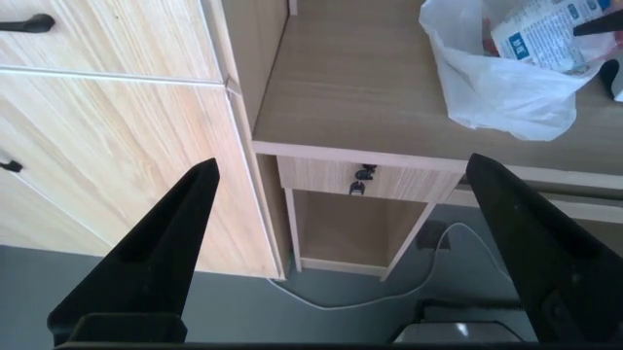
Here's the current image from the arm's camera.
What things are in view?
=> A pale wood cabinet, a desk with a small drawer, a white plastic bag, a cable and two black gripper fingers are in view.
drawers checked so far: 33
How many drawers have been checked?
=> 33 drawers have been checked so far.
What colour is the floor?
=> bluish grey
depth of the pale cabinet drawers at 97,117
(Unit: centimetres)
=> It's roughly 41.6 cm from the lens.
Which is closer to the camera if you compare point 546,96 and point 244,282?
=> Point 546,96 is nearer.
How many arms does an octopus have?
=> An octopus has eight arms.
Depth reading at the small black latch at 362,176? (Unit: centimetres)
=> 46.7 cm from the camera.
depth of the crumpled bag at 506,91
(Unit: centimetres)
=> The crumpled bag at 506,91 sits about 39.1 cm away.
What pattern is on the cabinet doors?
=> light wood grain
